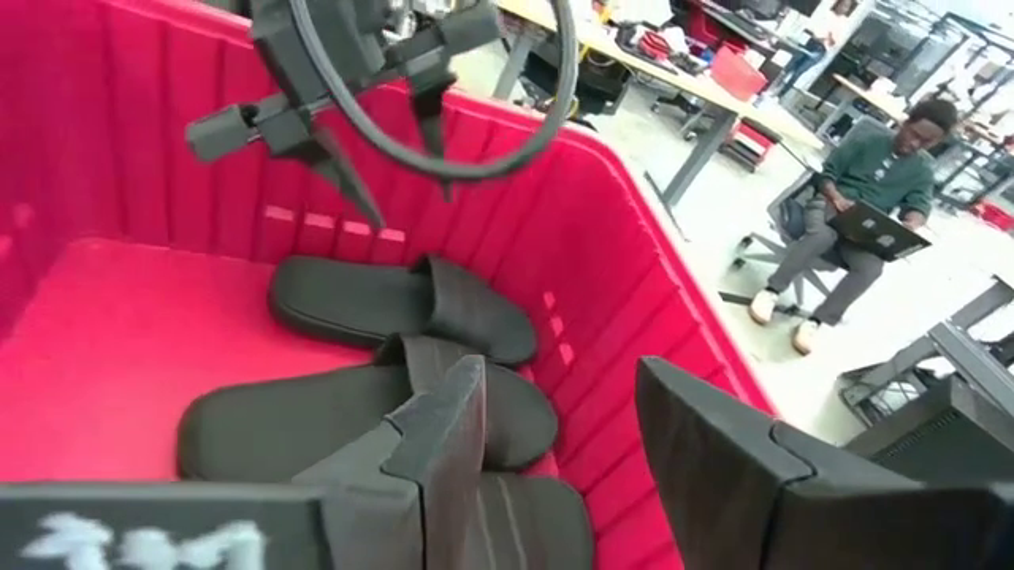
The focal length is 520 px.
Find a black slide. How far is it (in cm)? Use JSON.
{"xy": [354, 303], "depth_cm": 43.0}
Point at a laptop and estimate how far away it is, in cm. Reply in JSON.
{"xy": [861, 224], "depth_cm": 233.0}
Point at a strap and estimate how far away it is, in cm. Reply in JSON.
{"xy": [466, 301], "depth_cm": 45.1}
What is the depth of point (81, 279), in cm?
37.2
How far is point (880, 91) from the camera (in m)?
4.92
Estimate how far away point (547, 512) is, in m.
0.35
